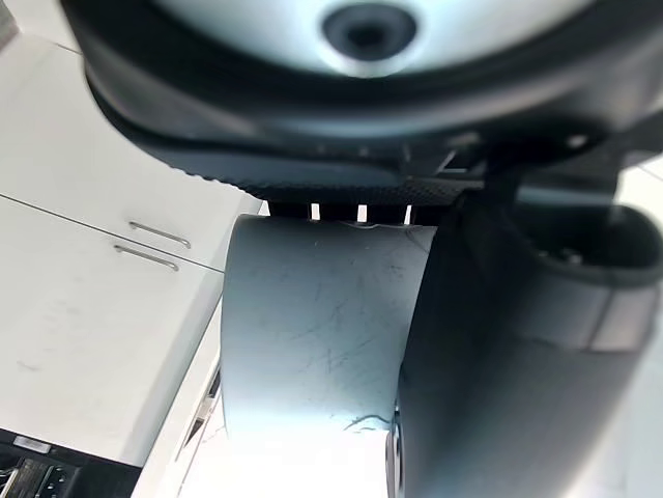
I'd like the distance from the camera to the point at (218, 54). The depth is 4.2 cm.
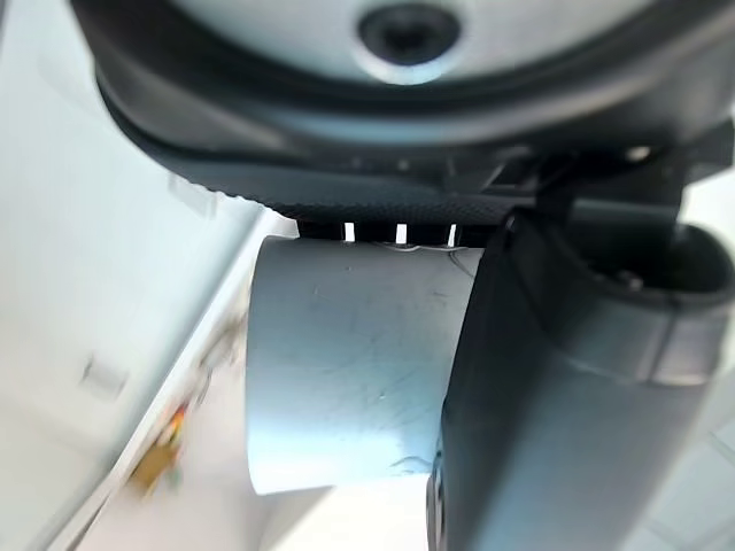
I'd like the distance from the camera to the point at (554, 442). The depth is 4.7 cm.
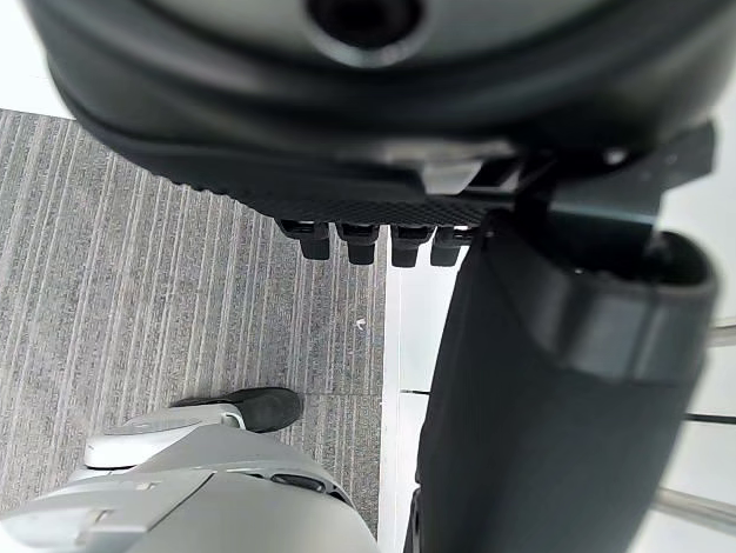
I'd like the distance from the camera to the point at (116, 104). The depth is 5.3 cm.
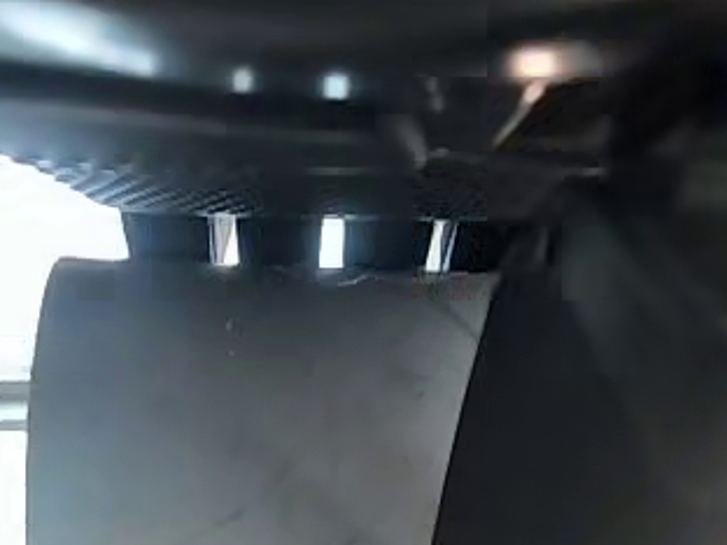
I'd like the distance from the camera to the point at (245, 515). The depth is 7.7 cm.
